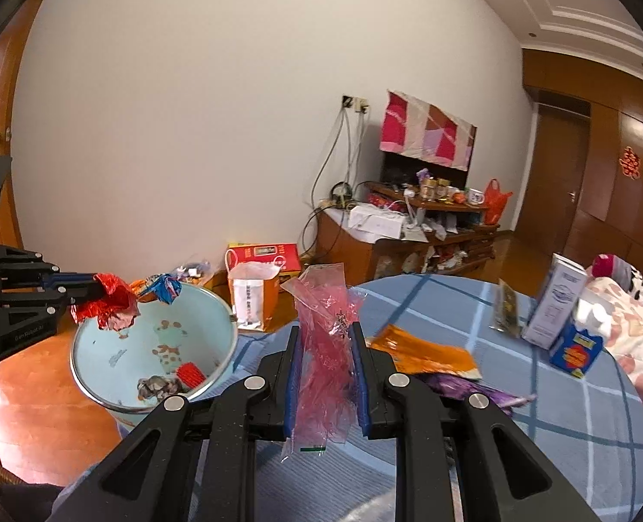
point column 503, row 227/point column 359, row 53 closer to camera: point column 359, row 53
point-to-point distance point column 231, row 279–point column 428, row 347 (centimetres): 92.9
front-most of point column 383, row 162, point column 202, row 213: point column 202, row 213
